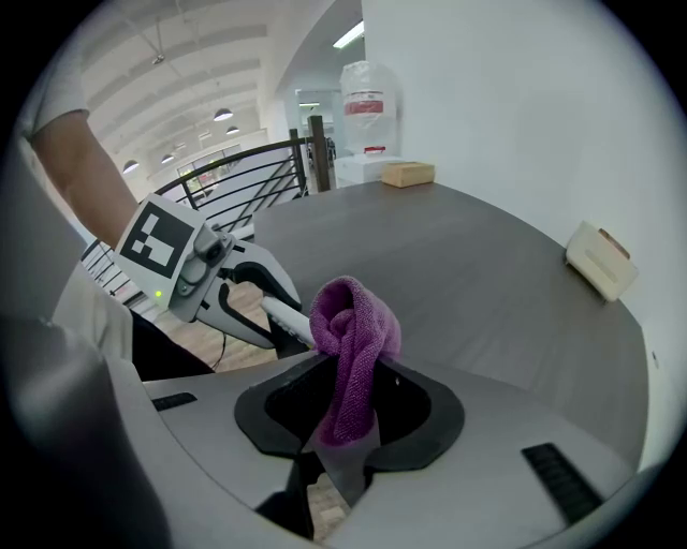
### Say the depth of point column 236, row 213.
approximately 86.4 inches

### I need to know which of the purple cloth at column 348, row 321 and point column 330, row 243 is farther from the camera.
point column 330, row 243

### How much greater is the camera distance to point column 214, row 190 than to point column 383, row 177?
approximately 45.7 inches

